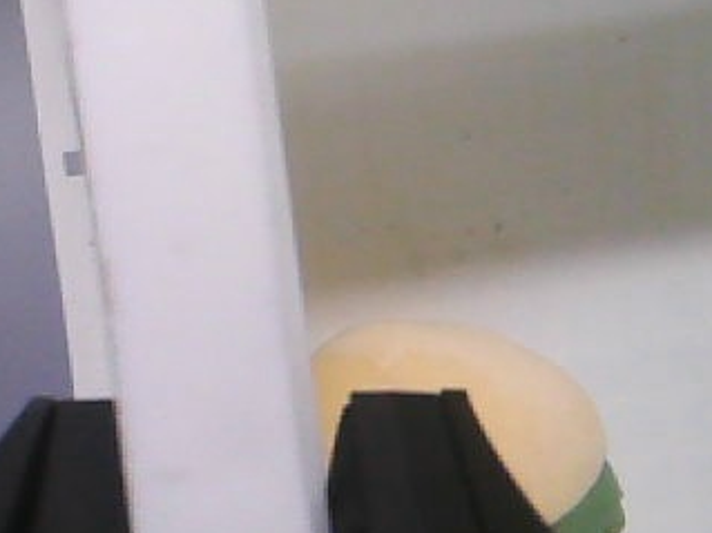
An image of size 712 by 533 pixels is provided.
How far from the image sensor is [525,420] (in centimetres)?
29.1

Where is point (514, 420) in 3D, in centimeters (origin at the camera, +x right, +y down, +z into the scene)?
(4.0, 3.9, 28.9)

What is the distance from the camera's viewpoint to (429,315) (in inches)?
13.28

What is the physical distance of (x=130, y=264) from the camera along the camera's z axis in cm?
8.6

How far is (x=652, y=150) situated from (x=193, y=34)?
298mm

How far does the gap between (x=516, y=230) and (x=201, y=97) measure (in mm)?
270

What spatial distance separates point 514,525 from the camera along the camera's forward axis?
9.3 cm

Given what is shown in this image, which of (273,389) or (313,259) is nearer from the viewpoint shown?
(273,389)

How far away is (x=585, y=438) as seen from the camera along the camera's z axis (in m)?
0.299

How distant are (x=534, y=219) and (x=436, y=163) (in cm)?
3.6

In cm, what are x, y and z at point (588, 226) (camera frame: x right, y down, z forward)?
(7.3, -1.3, 35.7)

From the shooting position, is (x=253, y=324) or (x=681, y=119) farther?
(x=681, y=119)

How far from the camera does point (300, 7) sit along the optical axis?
1.120 feet

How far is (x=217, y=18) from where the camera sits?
3.47 inches

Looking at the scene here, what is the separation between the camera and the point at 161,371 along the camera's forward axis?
0.281 ft

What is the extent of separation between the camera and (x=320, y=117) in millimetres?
339

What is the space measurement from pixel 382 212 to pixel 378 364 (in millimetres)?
66

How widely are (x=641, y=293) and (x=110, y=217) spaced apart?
0.291 m

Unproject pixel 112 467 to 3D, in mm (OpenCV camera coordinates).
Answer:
(-22, 18, 98)

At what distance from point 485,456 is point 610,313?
259 millimetres

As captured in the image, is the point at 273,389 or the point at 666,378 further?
the point at 666,378
